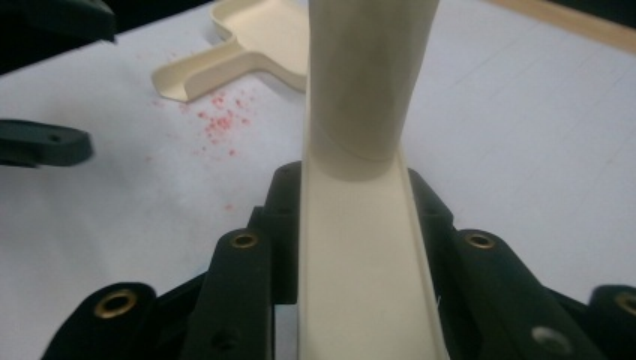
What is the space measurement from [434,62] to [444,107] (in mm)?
63

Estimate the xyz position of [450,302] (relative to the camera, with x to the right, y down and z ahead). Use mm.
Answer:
(29, 26, 70)

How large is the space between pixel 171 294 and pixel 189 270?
0.12 meters

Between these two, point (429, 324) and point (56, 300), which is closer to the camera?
point (429, 324)

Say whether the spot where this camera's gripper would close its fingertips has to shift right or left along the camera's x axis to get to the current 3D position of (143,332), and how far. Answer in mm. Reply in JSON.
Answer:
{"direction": "left", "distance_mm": 38}

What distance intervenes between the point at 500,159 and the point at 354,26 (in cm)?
20.1

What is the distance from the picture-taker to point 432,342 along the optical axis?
63mm

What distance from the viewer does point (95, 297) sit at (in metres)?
0.06

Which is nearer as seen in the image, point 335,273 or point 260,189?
point 335,273

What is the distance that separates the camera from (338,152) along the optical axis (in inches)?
3.45

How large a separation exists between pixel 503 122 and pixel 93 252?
0.29 meters

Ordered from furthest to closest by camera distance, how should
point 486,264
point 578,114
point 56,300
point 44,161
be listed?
point 578,114 → point 56,300 → point 44,161 → point 486,264

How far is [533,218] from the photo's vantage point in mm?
194

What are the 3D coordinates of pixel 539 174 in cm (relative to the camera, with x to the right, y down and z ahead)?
(14.7, -0.3, 21.5)

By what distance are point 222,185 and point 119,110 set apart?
0.401ft

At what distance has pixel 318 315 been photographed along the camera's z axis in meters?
0.07

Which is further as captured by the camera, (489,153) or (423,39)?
(489,153)

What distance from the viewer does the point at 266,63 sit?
27.6cm

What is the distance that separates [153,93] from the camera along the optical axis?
0.27 m

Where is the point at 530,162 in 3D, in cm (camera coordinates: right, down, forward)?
(14.5, -1.2, 22.1)

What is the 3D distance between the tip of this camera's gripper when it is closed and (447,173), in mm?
130

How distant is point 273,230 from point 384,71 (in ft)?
0.15

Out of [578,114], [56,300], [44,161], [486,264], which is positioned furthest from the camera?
[578,114]

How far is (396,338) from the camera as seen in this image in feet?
0.21

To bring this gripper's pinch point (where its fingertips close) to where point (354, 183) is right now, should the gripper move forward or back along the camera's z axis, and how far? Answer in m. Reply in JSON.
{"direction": "back", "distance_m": 0.024}

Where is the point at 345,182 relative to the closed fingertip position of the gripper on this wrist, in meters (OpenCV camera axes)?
(-0.001, -0.006, -0.024)

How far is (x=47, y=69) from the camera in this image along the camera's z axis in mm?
294
